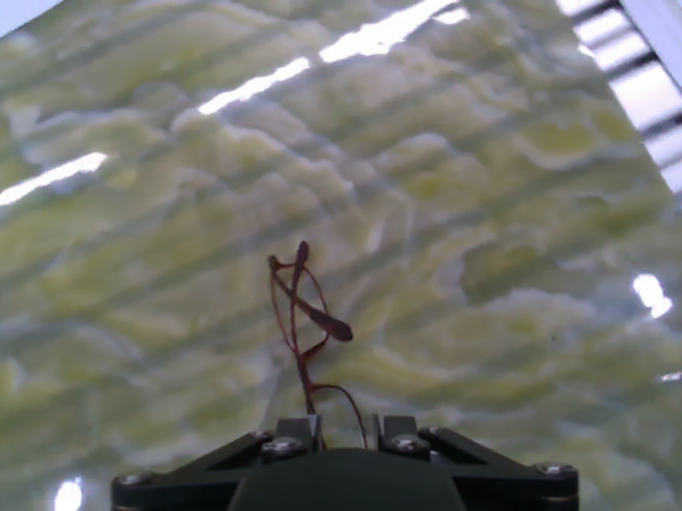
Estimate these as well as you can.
Checking: how far is the spot at (x=225, y=318) from my camera right now in centimetres? Answer: 36.2 cm.
What's the distance to the spot at (x=459, y=61) from the camera position in centimetres? Answer: 37.7 cm.
Range to the spot at (x=321, y=318) in centimetres? Answer: 35.5 cm.
Give me the depth of the spot at (x=276, y=355). In centimetres, please. Answer: 35.4 cm.
Is the spot at (x=495, y=284) out past 60 cm from the camera? (Y/N) Answer: N.
The spot at (x=225, y=318) to the spot at (x=610, y=151), how far in centimetres? Answer: 23.4 cm.
